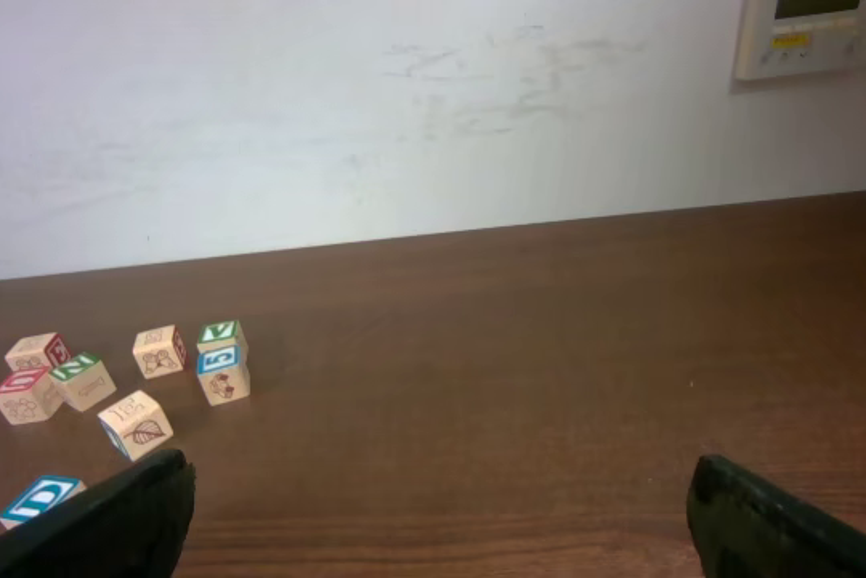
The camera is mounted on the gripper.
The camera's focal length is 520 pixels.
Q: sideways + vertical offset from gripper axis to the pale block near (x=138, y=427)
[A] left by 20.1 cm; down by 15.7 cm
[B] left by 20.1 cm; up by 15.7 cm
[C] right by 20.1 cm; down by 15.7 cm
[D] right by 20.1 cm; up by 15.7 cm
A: [A]
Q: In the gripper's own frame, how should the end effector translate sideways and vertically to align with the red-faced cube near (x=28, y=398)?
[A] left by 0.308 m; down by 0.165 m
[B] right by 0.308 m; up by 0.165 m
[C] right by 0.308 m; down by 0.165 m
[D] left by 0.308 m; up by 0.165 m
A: [A]
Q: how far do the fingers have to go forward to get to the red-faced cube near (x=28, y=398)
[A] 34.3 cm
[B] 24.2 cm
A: [B]
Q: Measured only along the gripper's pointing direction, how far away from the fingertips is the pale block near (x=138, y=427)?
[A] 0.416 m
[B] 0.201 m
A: [B]
